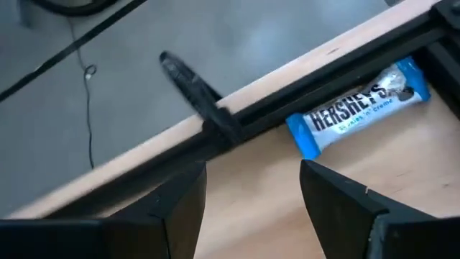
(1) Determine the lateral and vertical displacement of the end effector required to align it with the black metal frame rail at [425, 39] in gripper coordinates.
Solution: 109 mm to the right / 58 mm up
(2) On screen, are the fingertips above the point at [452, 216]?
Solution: yes
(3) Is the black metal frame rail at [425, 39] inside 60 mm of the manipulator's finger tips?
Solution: no
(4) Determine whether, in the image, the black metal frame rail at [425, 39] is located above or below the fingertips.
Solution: above
